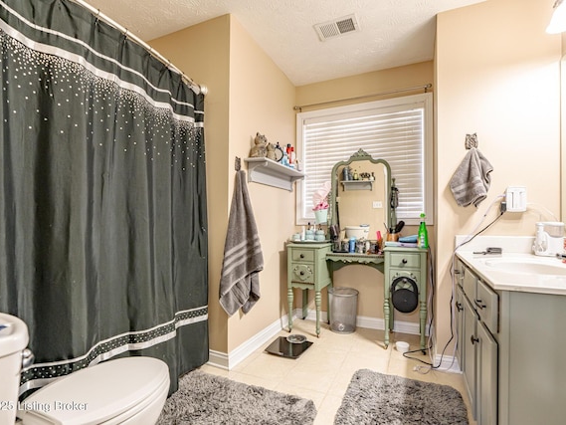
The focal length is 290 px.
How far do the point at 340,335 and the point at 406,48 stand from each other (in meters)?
2.66

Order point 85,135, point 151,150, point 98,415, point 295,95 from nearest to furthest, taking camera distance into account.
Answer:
point 98,415, point 85,135, point 151,150, point 295,95

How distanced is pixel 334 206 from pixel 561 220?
1.74 meters

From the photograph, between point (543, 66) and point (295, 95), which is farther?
point (295, 95)

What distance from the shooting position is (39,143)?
1.31 m

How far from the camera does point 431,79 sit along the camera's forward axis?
2.67m

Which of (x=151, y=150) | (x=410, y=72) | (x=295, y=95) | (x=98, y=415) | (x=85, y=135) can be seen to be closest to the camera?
(x=98, y=415)

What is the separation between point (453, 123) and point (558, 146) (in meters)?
0.64

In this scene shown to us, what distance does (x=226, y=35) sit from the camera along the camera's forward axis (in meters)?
2.16

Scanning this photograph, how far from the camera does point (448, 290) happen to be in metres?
2.03

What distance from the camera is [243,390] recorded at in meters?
1.78

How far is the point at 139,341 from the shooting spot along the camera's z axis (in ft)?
5.36

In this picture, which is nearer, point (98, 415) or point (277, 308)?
point (98, 415)

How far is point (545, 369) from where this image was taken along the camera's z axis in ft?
3.08

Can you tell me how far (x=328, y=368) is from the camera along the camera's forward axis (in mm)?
2053

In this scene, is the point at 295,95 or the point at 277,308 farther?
the point at 295,95

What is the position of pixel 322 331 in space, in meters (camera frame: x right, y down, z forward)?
(0.39, 1.14, 2.73)

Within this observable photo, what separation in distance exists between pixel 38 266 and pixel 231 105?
59.6 inches

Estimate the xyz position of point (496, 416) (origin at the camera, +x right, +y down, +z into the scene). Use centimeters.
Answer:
(79, 76, 103)

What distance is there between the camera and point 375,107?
287cm

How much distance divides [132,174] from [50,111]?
46 cm

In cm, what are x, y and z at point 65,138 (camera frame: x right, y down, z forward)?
(-99, -33, 135)

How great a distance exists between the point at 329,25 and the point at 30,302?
2.52m
